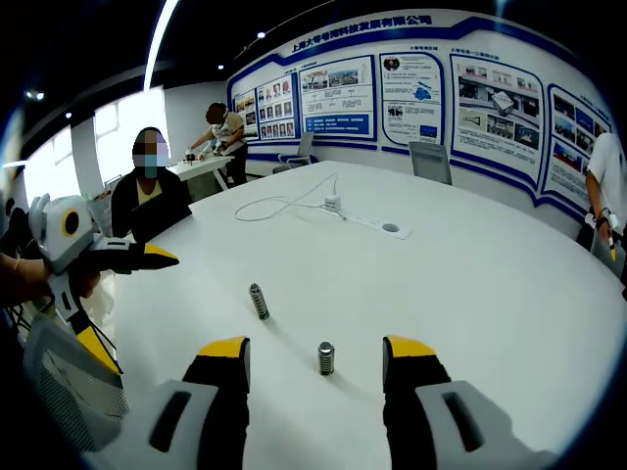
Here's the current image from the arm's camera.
Distance (the point at (263, 92), the point at (299, 154)) (m): 1.59
deeper of the point at (347, 99) and the point at (263, 92): point at (263, 92)
Euclidean the point at (277, 128)–the point at (191, 139) (m): 2.26
camera-nearest of the point at (277, 128) and the point at (383, 96): point at (383, 96)
the point at (191, 139) farther than the point at (253, 402) by (m): 3.42
the point at (299, 154) distance from lens (m): 2.68
